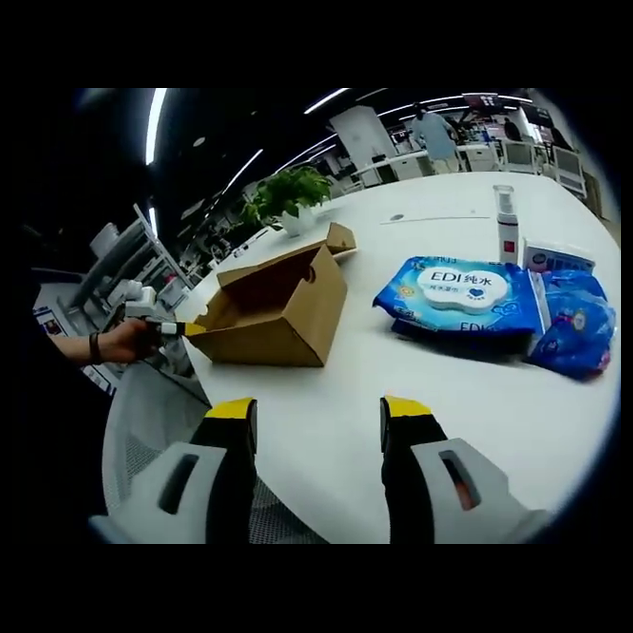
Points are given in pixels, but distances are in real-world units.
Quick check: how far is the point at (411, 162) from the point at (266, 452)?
329.8 cm
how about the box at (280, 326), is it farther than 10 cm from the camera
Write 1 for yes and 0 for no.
1
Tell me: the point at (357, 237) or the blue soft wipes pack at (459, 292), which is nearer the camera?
the blue soft wipes pack at (459, 292)
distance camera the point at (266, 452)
18.5 cm
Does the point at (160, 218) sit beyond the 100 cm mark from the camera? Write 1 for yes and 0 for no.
1
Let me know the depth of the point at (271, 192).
62.6 cm
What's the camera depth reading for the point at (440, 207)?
40.1 cm
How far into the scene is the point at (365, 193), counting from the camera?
87.9 cm
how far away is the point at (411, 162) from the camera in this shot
204.4 cm
